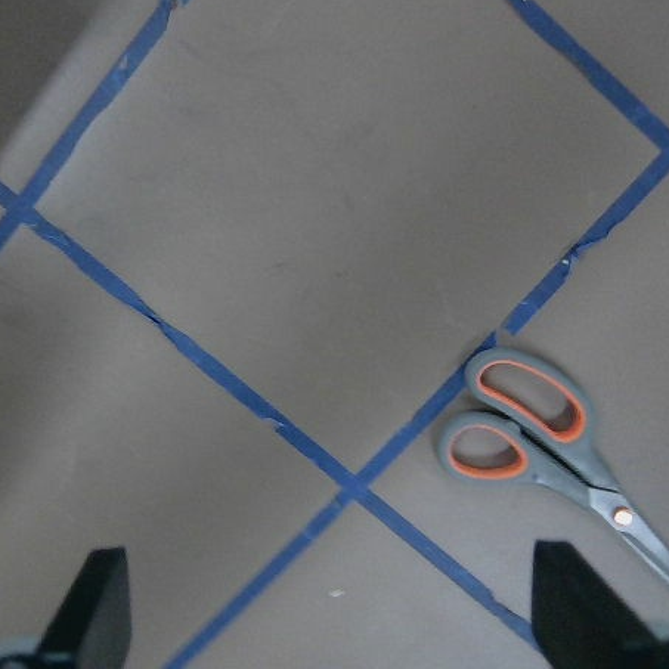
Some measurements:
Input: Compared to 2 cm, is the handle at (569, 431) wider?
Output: Yes.
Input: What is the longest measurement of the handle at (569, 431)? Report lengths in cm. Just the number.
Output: 7.7
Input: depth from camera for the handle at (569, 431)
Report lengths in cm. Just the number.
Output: 36.7
